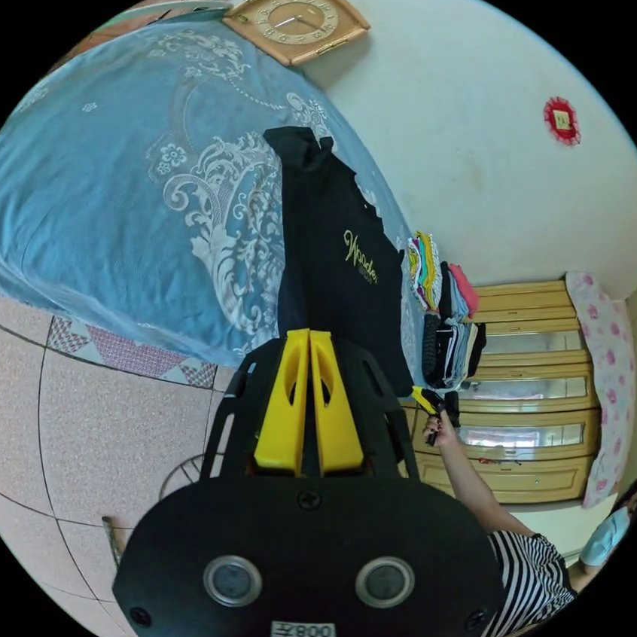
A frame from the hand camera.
I'm trying to figure out how much farther back the point at (348, 202) is than the point at (130, 319). Any idea, in m? Return JSON.
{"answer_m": 0.42}
I want to know how far the point at (414, 312) is from the camera. Answer in m. Return JSON.
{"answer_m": 1.24}
What's the depth to the point at (492, 403), in m? Return JSON.
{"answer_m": 1.46}
What's farther from the viewpoint: the point at (464, 251) or the point at (405, 288)? Return JSON.
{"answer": "point at (464, 251)"}
What's the distance to the point at (467, 304) from the camera position, in m? Return JSON.
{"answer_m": 1.39}
I need the actual distance from the point at (414, 312) to the point at (130, 319), not the on-screen one. Answer in m. Return JSON.
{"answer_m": 1.33}
